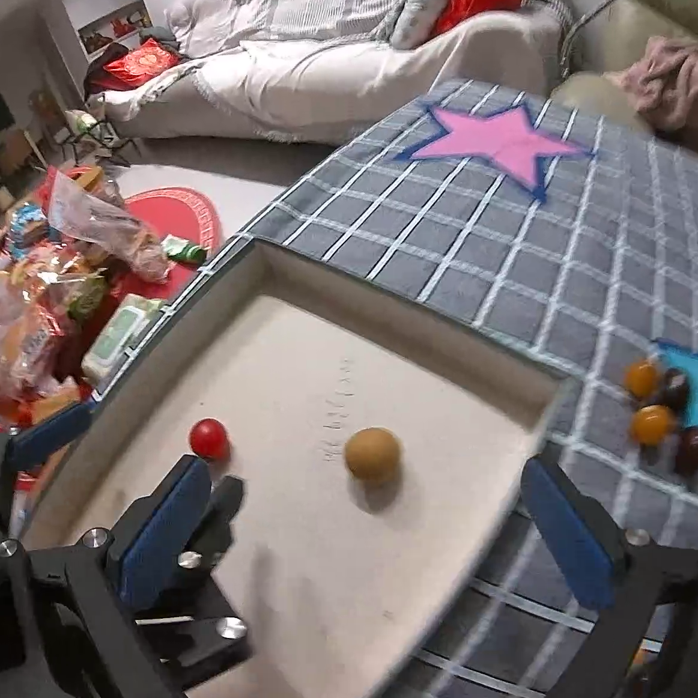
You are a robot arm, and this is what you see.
(1) How wide is the tan round fruit at (372, 453), so I know how far to open the claw?
Solution: 2.5 cm
(2) I want to know how far the red cherry tomato at (208, 435) is from the camera.
Solution: 17.7 cm
(3) depth from camera for the tan round fruit at (372, 453)
Solution: 15.7 cm
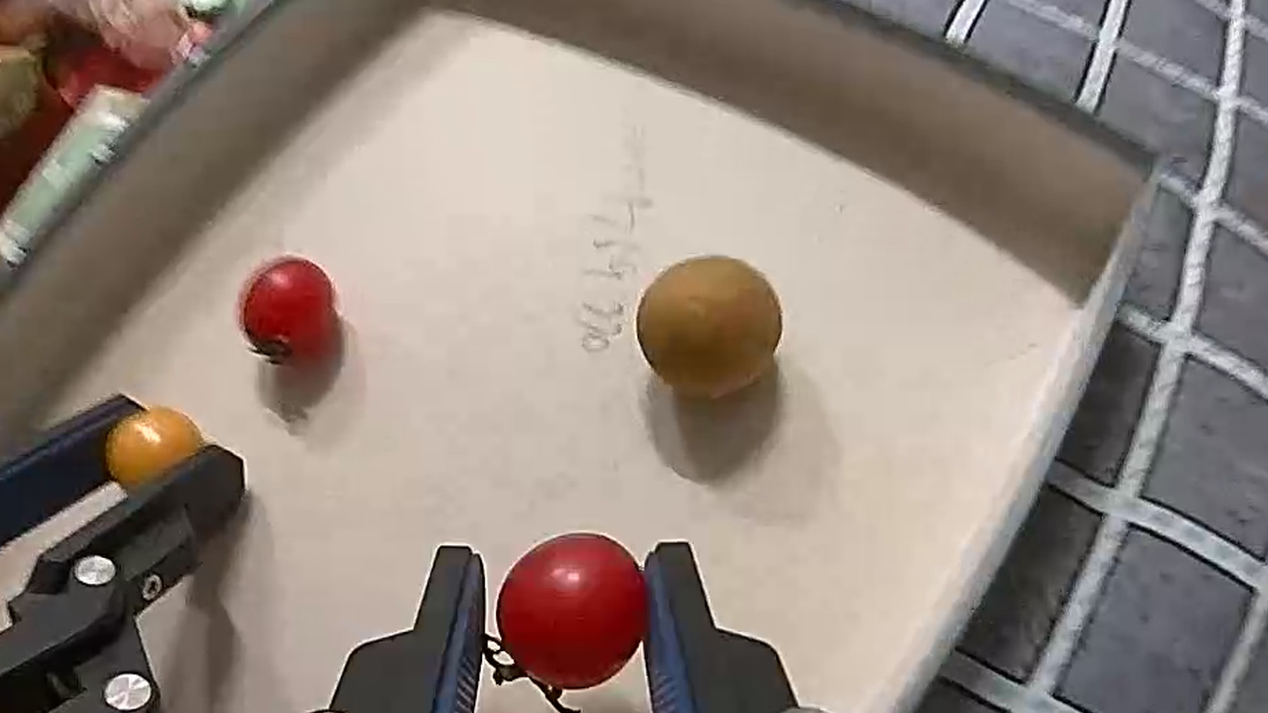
(4) How wide is the red cherry tomato at (574, 598), so I know how far to open the claw?
Solution: 2.2 cm
(5) I want to know how far the red cherry tomato at (574, 598) is from the camera.
Solution: 10.9 cm
(6) depth from camera for the tan round fruit at (712, 319)
Solution: 14.5 cm
